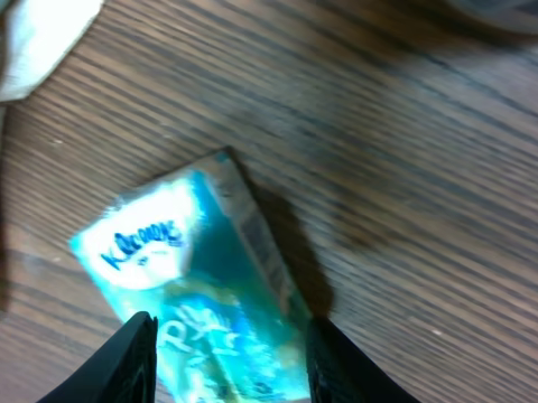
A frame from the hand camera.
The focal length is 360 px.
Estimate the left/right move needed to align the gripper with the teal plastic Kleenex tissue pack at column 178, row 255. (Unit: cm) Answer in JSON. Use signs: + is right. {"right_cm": -1.7}
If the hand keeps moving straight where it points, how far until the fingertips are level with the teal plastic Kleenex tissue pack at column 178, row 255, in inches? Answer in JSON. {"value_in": 0.5}
